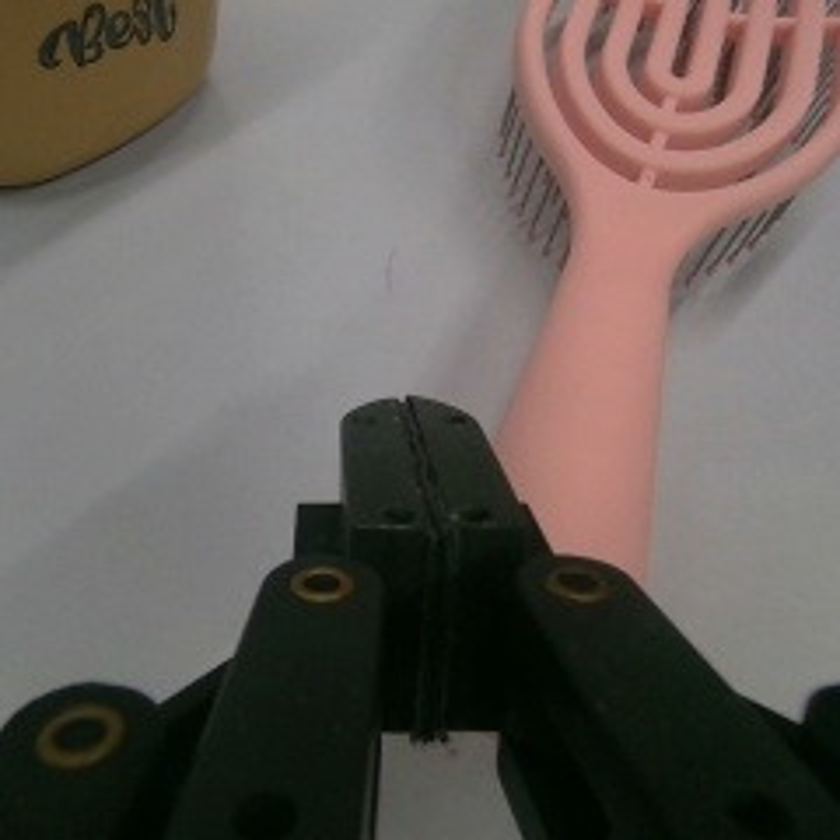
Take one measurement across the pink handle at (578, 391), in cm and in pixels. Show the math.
Real span ≈ 2.4 cm
Edges: (518, 385), (661, 400)
Span in the image = √((661 - 518)² + (400 - 385)²) = 144 px
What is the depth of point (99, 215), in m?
0.17
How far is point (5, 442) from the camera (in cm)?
13.9
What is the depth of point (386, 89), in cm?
19.8
